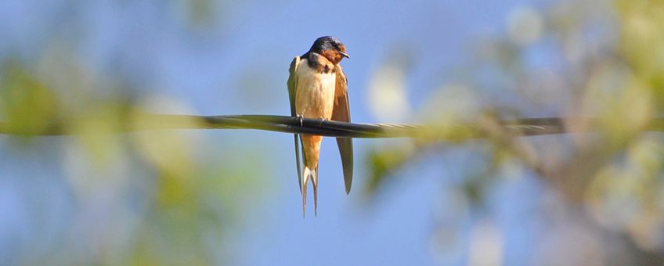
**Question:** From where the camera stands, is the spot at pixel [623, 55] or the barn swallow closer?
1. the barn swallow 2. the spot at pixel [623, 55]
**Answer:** 2. the spot at pixel [623, 55]

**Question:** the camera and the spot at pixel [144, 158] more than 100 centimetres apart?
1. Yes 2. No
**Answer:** 2. No

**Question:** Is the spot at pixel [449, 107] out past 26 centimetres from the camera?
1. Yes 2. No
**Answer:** 1. Yes

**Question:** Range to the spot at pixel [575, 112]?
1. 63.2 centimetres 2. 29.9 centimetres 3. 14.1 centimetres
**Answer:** 1. 63.2 centimetres

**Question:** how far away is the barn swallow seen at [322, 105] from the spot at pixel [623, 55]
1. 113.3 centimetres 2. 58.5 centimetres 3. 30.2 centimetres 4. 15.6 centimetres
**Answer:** 2. 58.5 centimetres

